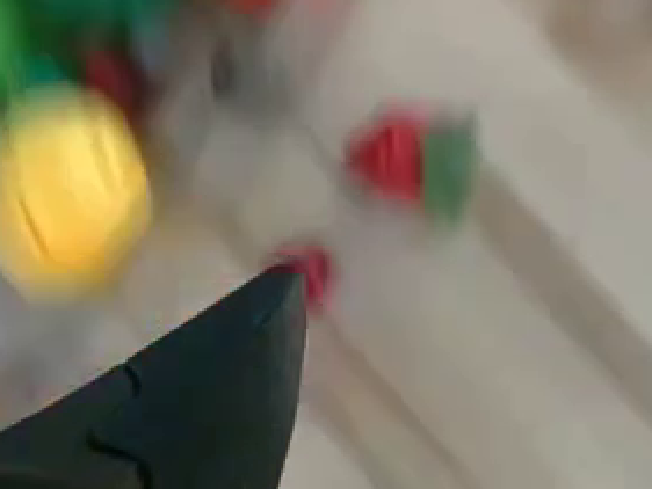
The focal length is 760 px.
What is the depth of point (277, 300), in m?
0.091
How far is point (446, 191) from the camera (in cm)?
24.6
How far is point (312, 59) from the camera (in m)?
0.270
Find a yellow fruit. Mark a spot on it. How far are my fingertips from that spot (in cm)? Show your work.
Where the fingertips would meet: pixel (508, 299), depth ≈ 10.9 cm
Yellow fruit: pixel (63, 195), depth ≈ 21.6 cm
Forward = object depth − fingertip depth = 21.6 − 10.9 = 10.7 cm
Right of the fingertips ≈ -11.7 cm
Down from the fingertips ≈ -1.1 cm
Distance = √(forward² + right² + down²) = √(10.7² + (-11.7)² + (-1.1)²) = 15.9 cm
